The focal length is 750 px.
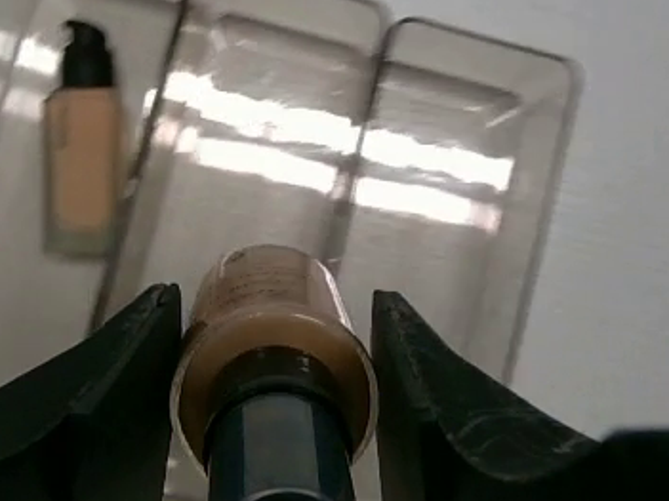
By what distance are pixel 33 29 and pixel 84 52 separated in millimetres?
41

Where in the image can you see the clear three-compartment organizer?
[471,138]

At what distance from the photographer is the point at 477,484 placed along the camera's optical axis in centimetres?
3.9

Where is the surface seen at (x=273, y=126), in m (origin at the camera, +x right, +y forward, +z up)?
(-0.028, 0.345, 0.058)

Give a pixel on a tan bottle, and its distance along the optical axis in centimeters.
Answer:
(275,330), 11.3 centimeters

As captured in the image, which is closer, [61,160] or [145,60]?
[61,160]

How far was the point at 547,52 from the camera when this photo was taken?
1.173 ft

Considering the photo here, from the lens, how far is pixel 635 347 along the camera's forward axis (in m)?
0.362

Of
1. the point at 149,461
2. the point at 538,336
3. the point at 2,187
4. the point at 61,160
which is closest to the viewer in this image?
the point at 149,461

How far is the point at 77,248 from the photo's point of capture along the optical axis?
1.004 ft

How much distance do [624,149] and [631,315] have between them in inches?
3.12

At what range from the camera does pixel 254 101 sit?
1.128ft

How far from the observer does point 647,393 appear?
1.189ft

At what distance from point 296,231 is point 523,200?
108 mm

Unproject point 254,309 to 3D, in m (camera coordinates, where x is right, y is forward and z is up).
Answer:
(-0.012, 0.114, -0.009)

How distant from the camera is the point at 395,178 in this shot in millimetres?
350

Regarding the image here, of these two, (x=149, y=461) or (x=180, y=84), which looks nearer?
(x=149, y=461)

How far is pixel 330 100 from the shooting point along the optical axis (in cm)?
34.7

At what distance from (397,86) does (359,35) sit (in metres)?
0.030
